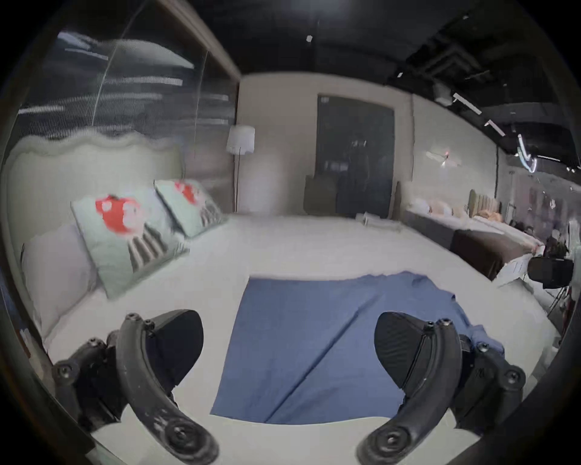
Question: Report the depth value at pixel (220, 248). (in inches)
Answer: It's 29.4 in away.

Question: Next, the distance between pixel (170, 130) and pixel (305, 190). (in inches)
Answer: Around 61.9 in.

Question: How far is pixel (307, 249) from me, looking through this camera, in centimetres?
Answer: It's roughly 76.8 cm from the lens.

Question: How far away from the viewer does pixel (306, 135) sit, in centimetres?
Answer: Approximately 254.7 cm.

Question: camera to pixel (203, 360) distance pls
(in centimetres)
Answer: 24.2 cm or so.

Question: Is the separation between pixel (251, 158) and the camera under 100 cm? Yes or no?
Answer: No.

